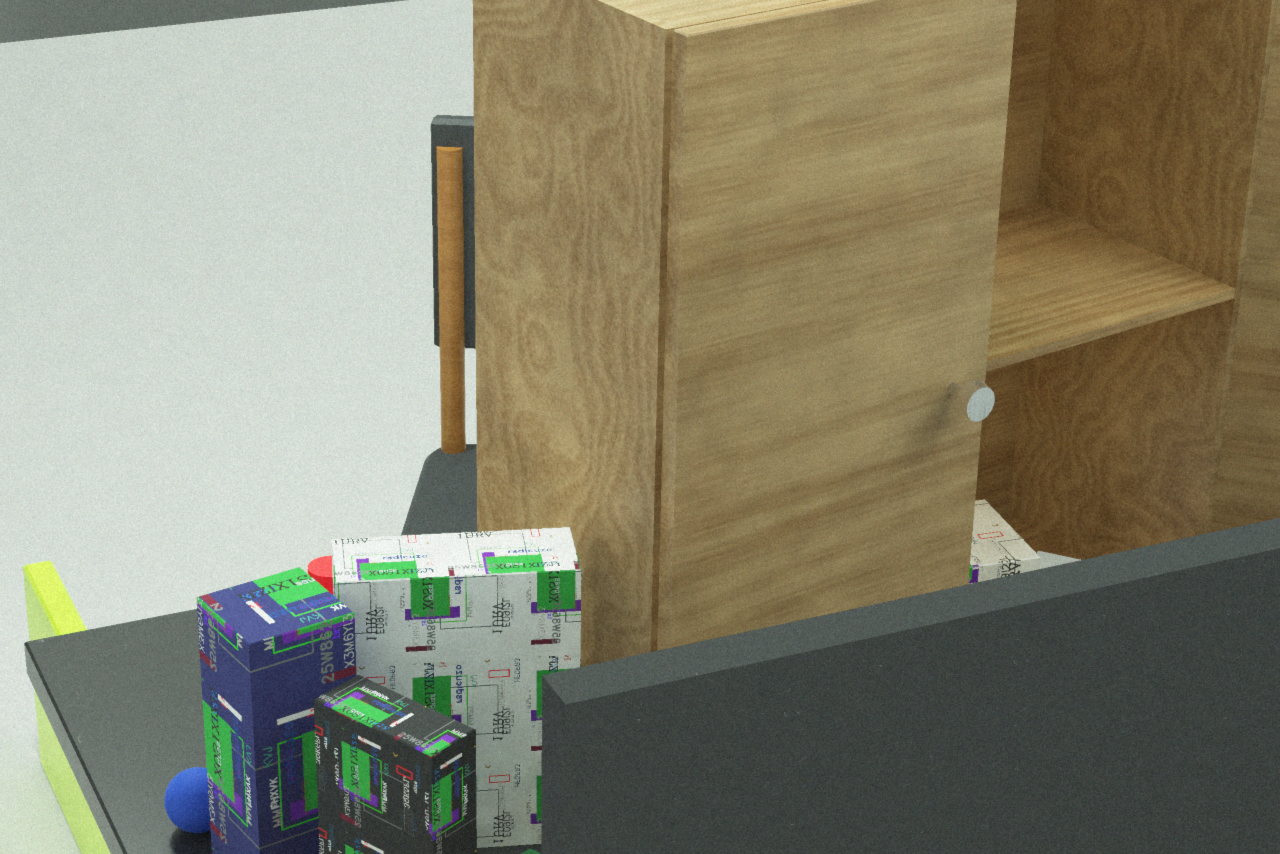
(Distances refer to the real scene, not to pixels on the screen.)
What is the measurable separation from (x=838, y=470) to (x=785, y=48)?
11.68 inches

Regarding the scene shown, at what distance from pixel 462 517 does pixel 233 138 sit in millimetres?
2638

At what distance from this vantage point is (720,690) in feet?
2.878

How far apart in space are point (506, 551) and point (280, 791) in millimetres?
205

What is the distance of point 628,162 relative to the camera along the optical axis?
1.556m

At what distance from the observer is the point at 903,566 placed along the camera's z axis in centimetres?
175.6

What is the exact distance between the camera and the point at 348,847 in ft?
5.213

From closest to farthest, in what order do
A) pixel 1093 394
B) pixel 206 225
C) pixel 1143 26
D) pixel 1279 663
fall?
pixel 1279 663 → pixel 1143 26 → pixel 1093 394 → pixel 206 225

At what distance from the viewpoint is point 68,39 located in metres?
5.865

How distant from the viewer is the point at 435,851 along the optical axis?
60.60 inches

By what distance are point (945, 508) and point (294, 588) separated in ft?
1.454

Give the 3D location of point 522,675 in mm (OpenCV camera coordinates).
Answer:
(-75, 158, 1665)

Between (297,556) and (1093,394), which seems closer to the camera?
(1093,394)

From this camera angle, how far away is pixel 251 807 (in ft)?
5.301

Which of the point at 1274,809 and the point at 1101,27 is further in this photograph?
the point at 1101,27

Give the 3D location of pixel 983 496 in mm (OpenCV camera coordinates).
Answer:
(278, 56, 2120)

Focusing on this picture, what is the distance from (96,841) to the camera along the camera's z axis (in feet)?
9.575
